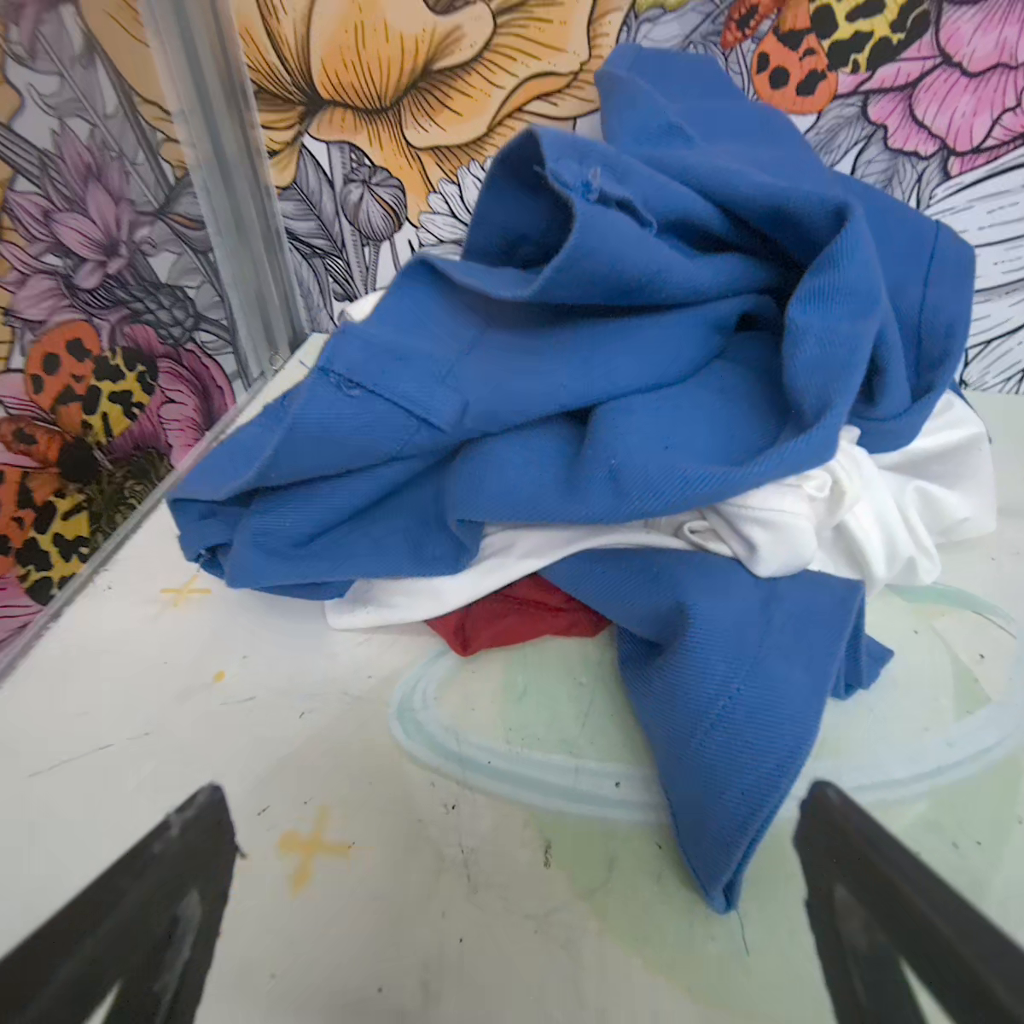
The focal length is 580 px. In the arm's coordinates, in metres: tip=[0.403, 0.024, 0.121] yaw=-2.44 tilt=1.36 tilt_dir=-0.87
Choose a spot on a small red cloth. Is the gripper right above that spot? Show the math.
Small red cloth: at (525, 613)
Going straight down, the gripper lands at: (513, 1010)
Gap right in the image ≈ 0.005 m
Gap up in the image ≈ 0.113 m
Image right, in the arm's axes = (cos(yaw), sin(yaw)) = (cos(-2.44), sin(-2.44)) = (-0.764, -0.645)
Image up, in the arm's axes = (-sin(yaw), cos(yaw)) = (0.645, -0.764)
Move = gap right × image right + gap up × image up = 0.005 × (-0.764, -0.645) + 0.113 × (0.645, -0.764) = (0.069, -0.090) m
Target = tip + move = (0.403, 0.024) + (0.069, -0.090) = (0.472, -0.066) m
Length of the move = √(0.069² + (-0.090)²) = 0.113 m
Lined up (within 0.02 m)? 0.113 ≥ 0.02, so no
